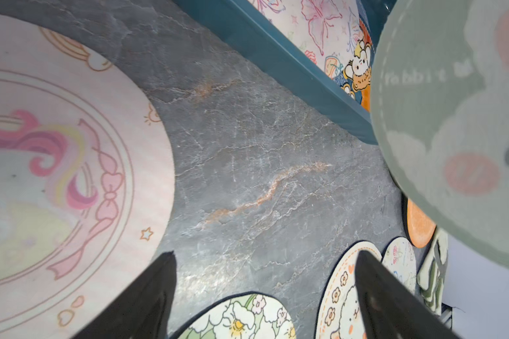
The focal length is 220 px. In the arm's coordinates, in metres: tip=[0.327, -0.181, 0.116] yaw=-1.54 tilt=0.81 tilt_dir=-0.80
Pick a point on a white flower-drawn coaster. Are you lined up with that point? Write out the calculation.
White flower-drawn coaster: pixel (339, 323)
Where the gripper would land if it went straight down: (181, 213)
Error right in the image ≈ 0.207 m
Error up in the image ≈ -0.168 m
Image right, in the arm's axes = (cos(yaw), sin(yaw)) = (cos(-1.54), sin(-1.54)) = (0.031, -1.000)
Image up, in the arm's axes = (-sin(yaw), cos(yaw)) = (1.000, 0.031)
Move = error right × image right + error up × image up = 0.207 × (0.031, -1.000) + (-0.168) × (1.000, 0.031) = (-0.162, -0.212) m
Target = tip + move = (0.327, -0.181) + (-0.162, -0.212) = (0.165, -0.393) m
Length of the move = √((-0.162)² + (-0.212)²) = 0.267 m
Lined up (within 0.02 m)? 0.267 ≥ 0.02, so no
